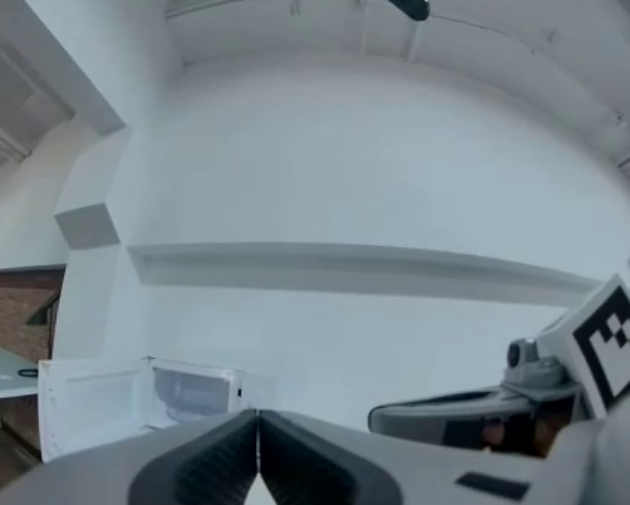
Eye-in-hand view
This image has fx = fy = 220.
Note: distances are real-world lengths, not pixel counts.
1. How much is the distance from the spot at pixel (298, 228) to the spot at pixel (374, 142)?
About 60.0cm.
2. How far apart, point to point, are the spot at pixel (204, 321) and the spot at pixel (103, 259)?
About 58.5cm.
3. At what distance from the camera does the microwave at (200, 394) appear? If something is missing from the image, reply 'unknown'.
About 60.8cm.
